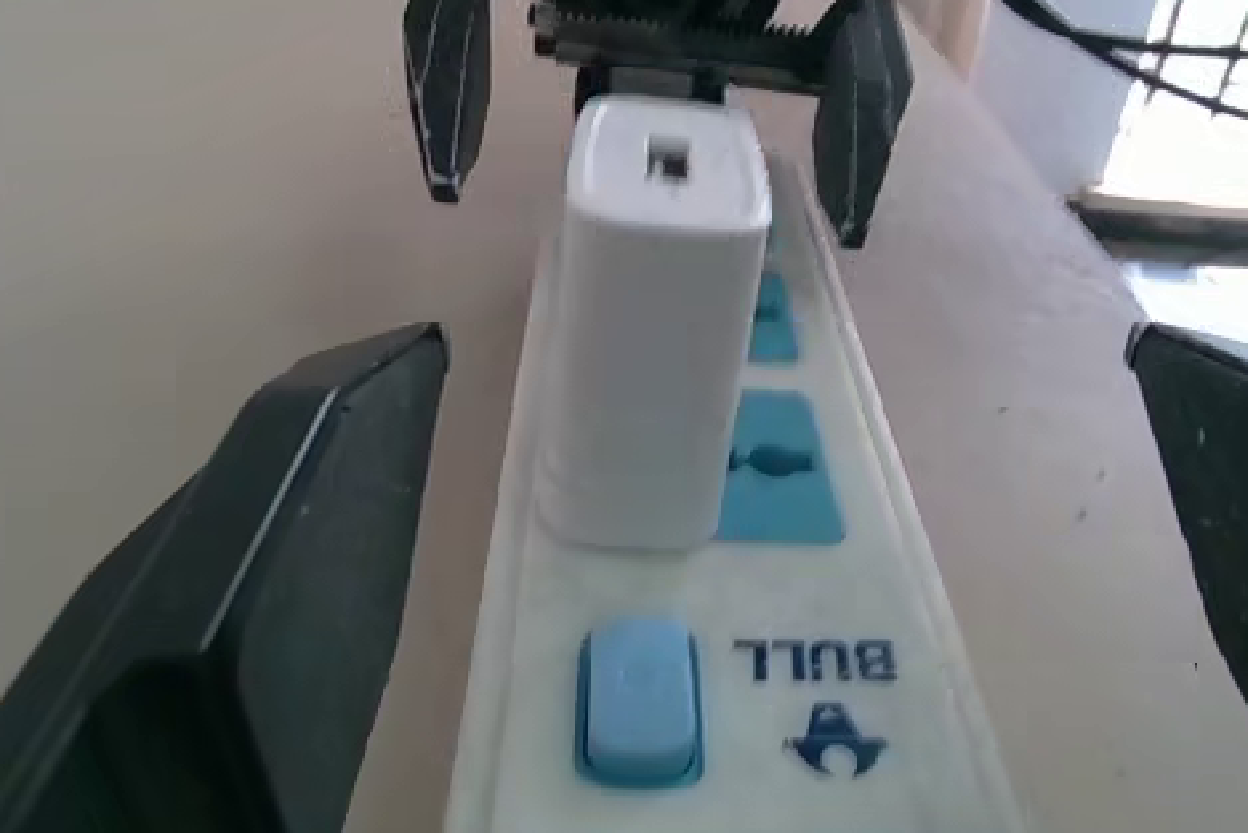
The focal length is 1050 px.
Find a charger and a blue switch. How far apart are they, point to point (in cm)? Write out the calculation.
Charger: pixel (653, 320), depth: about 11.6 cm
Blue switch: pixel (639, 701), depth: about 10.5 cm
Gap across the image: about 3.8 cm
Depth gap = 11.6 - 10.5 = 1.1 cm
Distance = sqrt(gap across the image^2 + depth gap^2) = sqrt(3.8^2 + 1.1^2) = 4.0 cm
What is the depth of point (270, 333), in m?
0.220
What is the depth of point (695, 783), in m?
0.101
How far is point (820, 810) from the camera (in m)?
0.100
